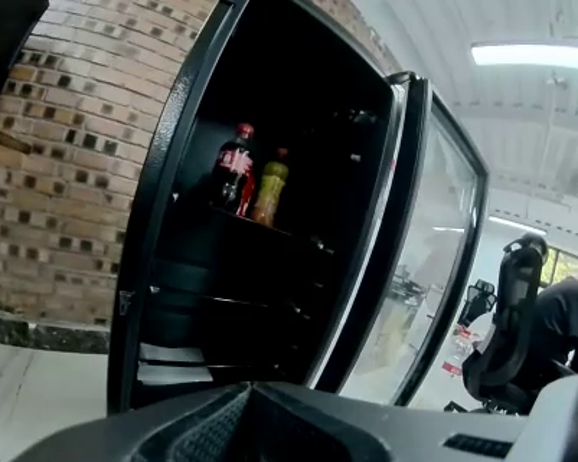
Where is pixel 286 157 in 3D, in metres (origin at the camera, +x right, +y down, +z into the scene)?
(-0.004, -0.192, 0.573)

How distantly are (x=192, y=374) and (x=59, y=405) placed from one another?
0.506 meters

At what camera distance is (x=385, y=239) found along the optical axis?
1.300ft

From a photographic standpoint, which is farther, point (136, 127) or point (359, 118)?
point (136, 127)

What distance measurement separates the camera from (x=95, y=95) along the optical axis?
535mm

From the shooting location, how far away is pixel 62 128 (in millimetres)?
478

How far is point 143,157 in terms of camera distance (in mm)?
681

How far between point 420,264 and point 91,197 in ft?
3.278

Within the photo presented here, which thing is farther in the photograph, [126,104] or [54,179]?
[126,104]

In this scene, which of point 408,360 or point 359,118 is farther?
point 408,360

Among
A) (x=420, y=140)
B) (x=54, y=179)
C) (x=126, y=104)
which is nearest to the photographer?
(x=420, y=140)

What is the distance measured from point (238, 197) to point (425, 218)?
1.301ft

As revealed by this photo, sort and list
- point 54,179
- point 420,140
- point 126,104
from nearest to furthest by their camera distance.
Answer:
point 420,140, point 54,179, point 126,104

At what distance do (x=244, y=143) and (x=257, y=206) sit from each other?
18.9 centimetres

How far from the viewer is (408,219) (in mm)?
378

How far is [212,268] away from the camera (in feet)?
1.872

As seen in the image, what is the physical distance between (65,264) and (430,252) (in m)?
1.115

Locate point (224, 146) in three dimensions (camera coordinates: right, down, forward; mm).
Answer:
(-107, -151, 365)

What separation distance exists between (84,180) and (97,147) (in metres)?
0.125

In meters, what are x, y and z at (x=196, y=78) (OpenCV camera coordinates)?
(-0.097, -0.182, 0.219)

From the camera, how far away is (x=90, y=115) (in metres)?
0.535

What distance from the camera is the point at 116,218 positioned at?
0.634 m

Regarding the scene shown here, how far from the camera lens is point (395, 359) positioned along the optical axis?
1.795 ft
